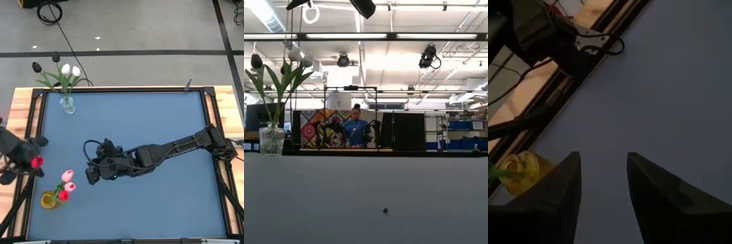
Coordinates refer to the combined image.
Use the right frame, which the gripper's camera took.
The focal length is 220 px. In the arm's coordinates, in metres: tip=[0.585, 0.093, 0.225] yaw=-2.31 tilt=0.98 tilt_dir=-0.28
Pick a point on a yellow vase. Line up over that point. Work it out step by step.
Yellow vase: at (521, 166)
Where the gripper would land: (691, 206)
Error right in the image ≈ -0.213 m
Error up in the image ≈ 0.062 m
Image right, in the arm's axes = (cos(yaw), sin(yaw)) = (cos(-2.31), sin(-2.31)) = (-0.674, -0.739)
Image up, in the arm's axes = (-sin(yaw), cos(yaw)) = (0.739, -0.674)
Move = error right × image right + error up × image up = -0.213 × (-0.674, -0.739) + 0.062 × (0.739, -0.674) = (0.189, 0.116) m
New position = tip + move = (0.585, 0.093) + (0.189, 0.116) = (0.774, 0.209) m
Distance to move = √(0.189² + 0.116²) = 0.222 m
Lined up before the move (within 0.02 m)? 0.222 ≥ 0.02, so no
